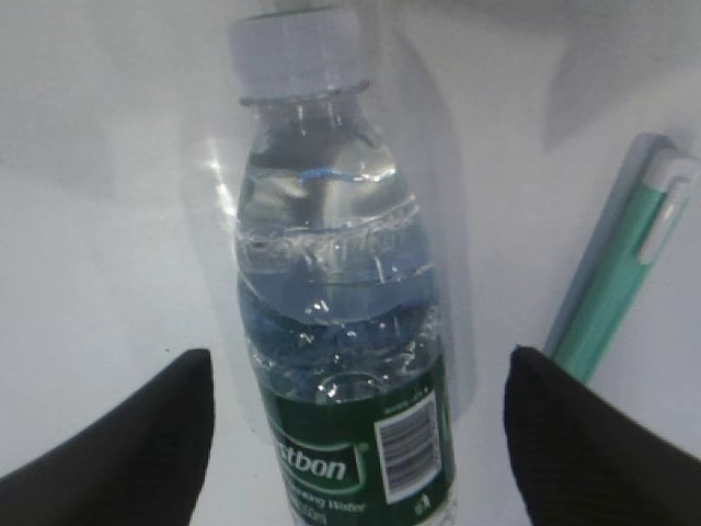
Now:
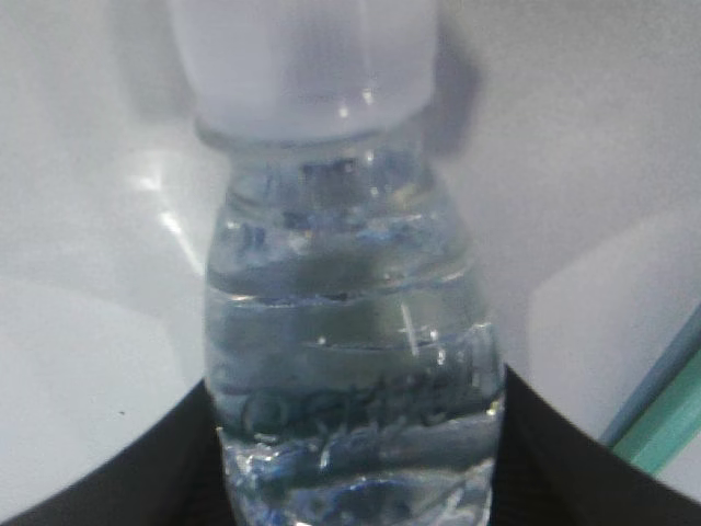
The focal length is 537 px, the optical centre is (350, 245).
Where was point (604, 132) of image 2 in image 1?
[497, 125]
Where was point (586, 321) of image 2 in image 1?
[506, 266]
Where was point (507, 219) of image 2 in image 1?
[442, 187]
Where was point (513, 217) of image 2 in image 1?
[445, 186]
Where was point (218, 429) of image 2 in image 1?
on the gripper
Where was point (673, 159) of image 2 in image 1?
[545, 143]
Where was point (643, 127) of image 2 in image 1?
[521, 122]
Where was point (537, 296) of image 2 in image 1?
[469, 246]
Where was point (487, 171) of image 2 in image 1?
[425, 153]
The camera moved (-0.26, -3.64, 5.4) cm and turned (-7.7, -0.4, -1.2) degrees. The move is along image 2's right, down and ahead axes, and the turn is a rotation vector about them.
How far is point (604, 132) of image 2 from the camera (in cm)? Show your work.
Same point in image 1: (497, 125)
Lens distortion: small
Without the rotation = (497, 125) rotated by (7.7, 0.4, 1.2) degrees = (510, 49)
Shift in x = 510 - 604 = -94 px
Pixels from centre = 510 - 350 = 160 px
Depth = (focal length * move right - pixels from centre * move ahead) / shift = (537 * (-0.26) - 160 * 5.4) / (-94) = (-139.62 - 864) / (-94) = -1003.62 / (-94) = 10.7 cm
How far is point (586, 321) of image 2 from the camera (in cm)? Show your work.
Same point in image 1: (506, 266)
Lens distortion: small
Without the rotation = (506, 266) rotated by (7.7, 0.4, 1.2) degrees = (511, 197)
Shift in y = 197 - 321 = -124 px
Pixels from centre = 197 - 245 = -48 px
Depth = (focal length * move down - pixels from centre * move ahead) / shift = (537 * (-3.64) - (-48) * 5.4) / (-124) = (-1954.68 - (-259.2)) / (-124) = -1695.48 / (-124) = 13.7 cm
